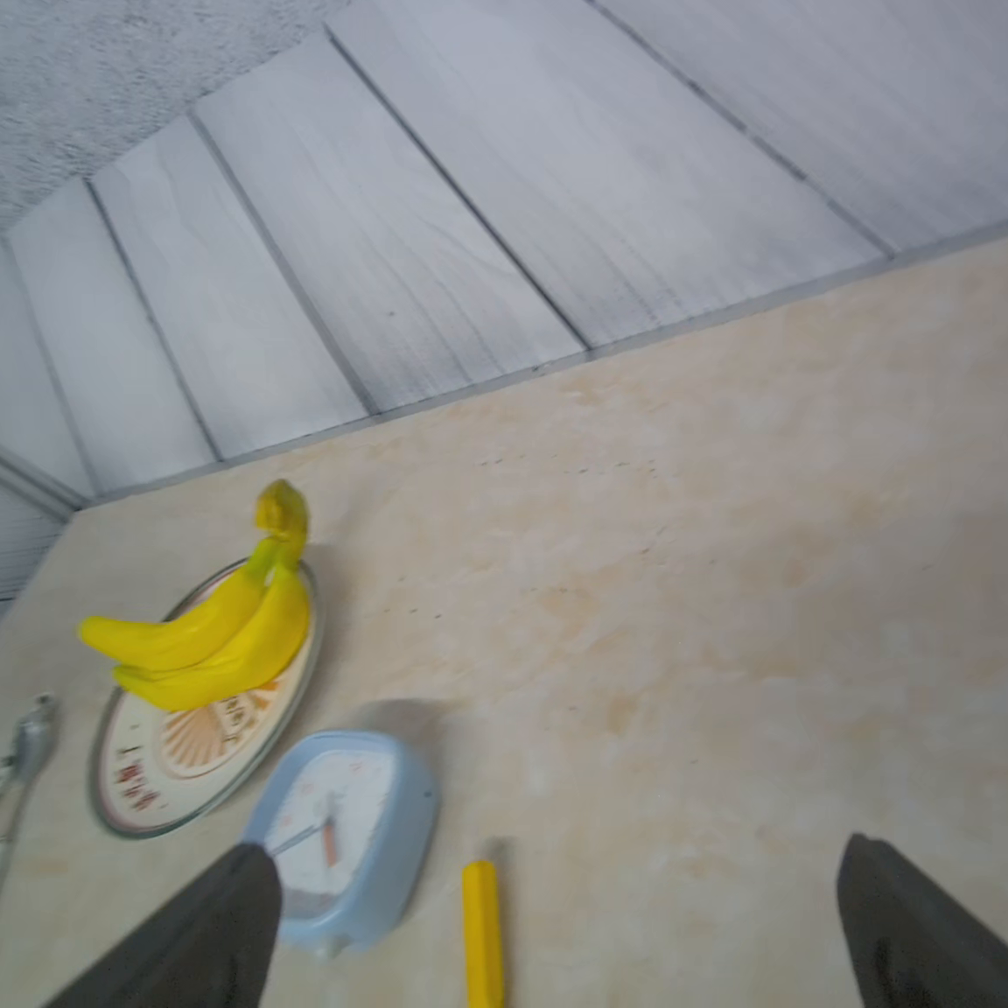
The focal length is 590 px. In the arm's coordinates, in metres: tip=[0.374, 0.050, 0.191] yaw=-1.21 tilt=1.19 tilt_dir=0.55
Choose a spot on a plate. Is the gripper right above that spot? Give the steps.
Plate: pixel (166, 761)
Spot straight below the gripper: (759, 958)
Gap right in the picture ~ -0.378 m
Gap up in the picture ~ 0.109 m
Picture right, in the arm's axes = (cos(yaw), sin(yaw)) = (cos(-1.21), sin(-1.21)) = (0.353, -0.936)
Picture up, in the arm's axes = (-sin(yaw), cos(yaw)) = (0.936, 0.353)
Move = gap right * picture right + gap up * picture up = -0.378 * (0.353, -0.936) + 0.109 * (0.936, 0.353) = (-0.031, 0.392) m
New position = tip + move = (0.374, 0.050) + (-0.031, 0.392) = (0.343, 0.442) m
Distance to move = sqrt((-0.031)**2 + 0.392**2) = 0.393 m
Lined up (within 0.02 m)? 0.393 >= 0.02, so no
